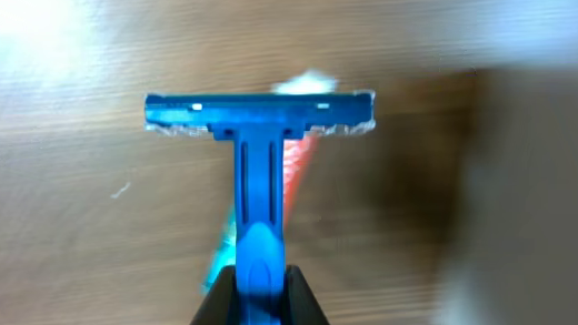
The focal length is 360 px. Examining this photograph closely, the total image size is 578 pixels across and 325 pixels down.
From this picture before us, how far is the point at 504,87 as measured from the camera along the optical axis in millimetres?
203

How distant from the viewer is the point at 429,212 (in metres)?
0.228

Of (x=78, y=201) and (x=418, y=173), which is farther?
(x=418, y=173)

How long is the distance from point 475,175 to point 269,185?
187 mm

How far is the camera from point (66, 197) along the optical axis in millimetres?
190

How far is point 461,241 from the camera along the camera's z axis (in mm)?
240

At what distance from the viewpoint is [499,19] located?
188mm

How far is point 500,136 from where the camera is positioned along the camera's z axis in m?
0.215

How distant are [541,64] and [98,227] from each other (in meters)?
0.261

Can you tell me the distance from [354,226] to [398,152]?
0.172 feet

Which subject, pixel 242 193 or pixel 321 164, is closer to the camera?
pixel 242 193

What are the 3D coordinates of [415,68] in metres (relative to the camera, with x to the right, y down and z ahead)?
(0.065, -0.049, 0.192)

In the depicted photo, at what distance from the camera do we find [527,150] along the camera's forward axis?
0.221 meters

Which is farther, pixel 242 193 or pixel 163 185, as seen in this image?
pixel 163 185

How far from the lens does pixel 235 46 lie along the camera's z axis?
6.84 inches

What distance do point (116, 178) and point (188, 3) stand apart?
0.323ft

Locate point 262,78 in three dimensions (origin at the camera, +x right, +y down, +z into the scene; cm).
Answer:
(-1.4, -4.3, 18.2)

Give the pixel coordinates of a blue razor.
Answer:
(258, 176)
